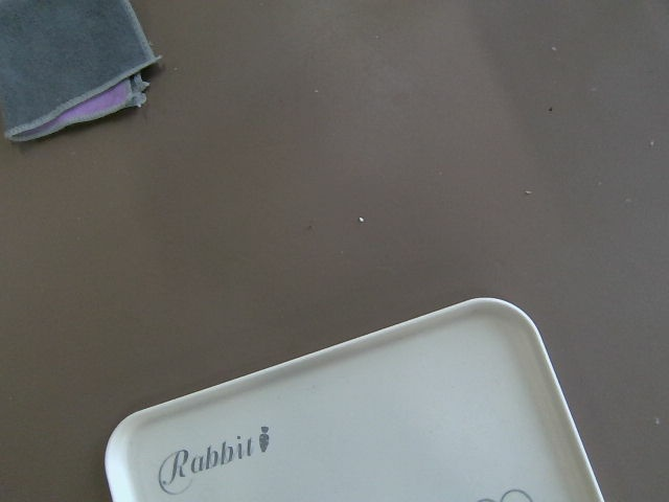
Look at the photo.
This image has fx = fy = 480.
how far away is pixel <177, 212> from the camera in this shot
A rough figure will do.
0.37 m
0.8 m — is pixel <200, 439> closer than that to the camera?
yes
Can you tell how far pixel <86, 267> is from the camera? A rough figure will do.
0.37 m
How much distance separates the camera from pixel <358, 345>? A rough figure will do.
0.33 m
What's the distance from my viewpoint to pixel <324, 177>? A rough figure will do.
0.35 m
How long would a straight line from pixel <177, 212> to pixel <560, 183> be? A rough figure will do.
0.28 m
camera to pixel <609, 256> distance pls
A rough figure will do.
0.32 m
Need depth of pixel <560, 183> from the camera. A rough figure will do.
0.33 m
